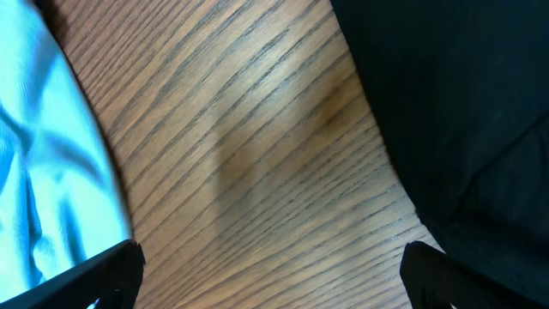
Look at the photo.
is the pale blue cloth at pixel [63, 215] more right than the gripper fingers
A: Yes
B: No

B

Which way and how far, on each of its three axes, should the hand travel to reach the black fabric at pixel [450, 55]?
A: left by 8.2 cm / down by 5.9 cm / forward by 6.4 cm
B: left by 8.2 cm / up by 5.9 cm / forward by 6.4 cm
C: right by 8.2 cm / down by 5.9 cm / forward by 6.4 cm
D: right by 8.2 cm / up by 5.9 cm / forward by 6.4 cm

D

What's the approach distance from the fingertips to the pale blue cloth?
A: 12.1 cm
B: 18.6 cm
C: 7.8 cm

C

